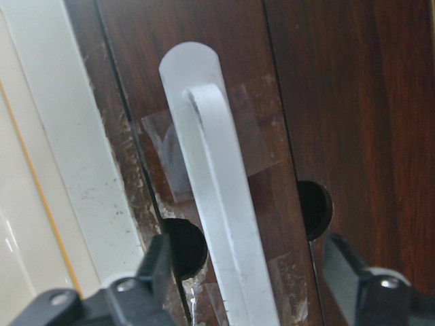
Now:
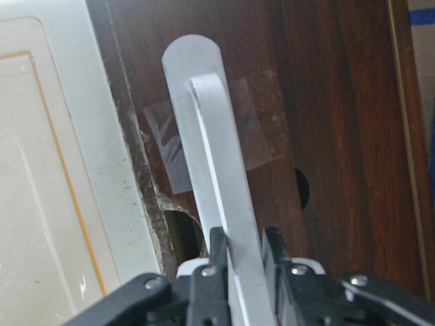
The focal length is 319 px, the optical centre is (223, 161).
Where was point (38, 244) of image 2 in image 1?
[12, 283]
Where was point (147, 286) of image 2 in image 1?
on the gripper
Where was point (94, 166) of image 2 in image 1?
[77, 188]
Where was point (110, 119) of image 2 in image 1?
[95, 131]
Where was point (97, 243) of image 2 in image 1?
[85, 279]
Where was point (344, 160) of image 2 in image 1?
[372, 173]
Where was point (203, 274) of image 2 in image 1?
on the gripper
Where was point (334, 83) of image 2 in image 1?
[364, 83]
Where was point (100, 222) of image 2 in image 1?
[88, 254]
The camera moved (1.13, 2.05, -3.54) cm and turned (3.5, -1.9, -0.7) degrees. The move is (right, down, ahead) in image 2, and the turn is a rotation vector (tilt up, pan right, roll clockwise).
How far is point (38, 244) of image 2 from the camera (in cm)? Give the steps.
Same point in image 1: (12, 283)
Lens distortion: small
Without the rotation = (12, 283) rotated by (-3.5, 1.9, 0.7) degrees = (20, 300)
Disparity in y = 300 - 244 = 56 px
Pixels from centre = 300 - 161 = 139 px
Depth = (focal length · move down - pixels from centre · move ahead) / disparity = (319 · 2.05 - 139 · (-3.54)) / 56 = (653.95 - (-492.06)) / 56 = 1146.01 / 56 = 20.5 cm
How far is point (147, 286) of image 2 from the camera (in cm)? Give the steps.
Same point in image 1: it moves with the camera, so can't triangulate
Depth ≈ 10.1 cm
